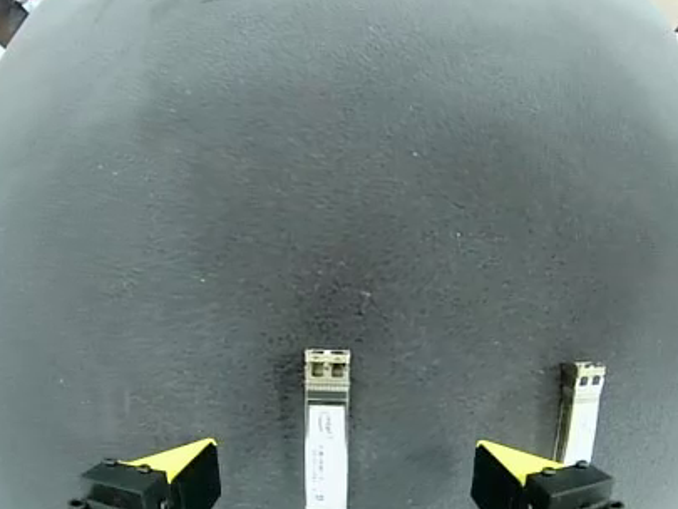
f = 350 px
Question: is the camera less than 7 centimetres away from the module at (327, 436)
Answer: no

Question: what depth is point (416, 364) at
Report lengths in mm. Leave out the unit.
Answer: 108

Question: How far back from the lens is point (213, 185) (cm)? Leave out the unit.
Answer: 12.8

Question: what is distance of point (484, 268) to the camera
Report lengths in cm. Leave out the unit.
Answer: 11.6

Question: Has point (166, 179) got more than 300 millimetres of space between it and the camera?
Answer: no

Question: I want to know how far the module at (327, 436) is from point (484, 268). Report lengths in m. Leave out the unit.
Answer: 0.077

